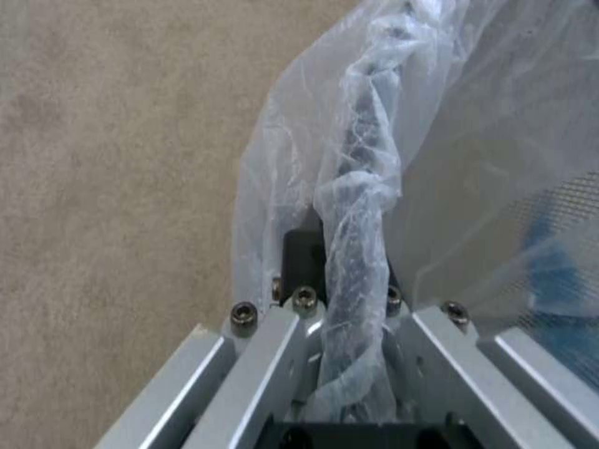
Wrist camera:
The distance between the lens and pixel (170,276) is 14.3 in.
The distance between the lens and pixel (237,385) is 2.7 in.
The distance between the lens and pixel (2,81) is 17.1 in.
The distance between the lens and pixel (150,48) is 18.7 in.
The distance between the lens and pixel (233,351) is 3.4 in.
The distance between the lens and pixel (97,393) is 12.5 in.
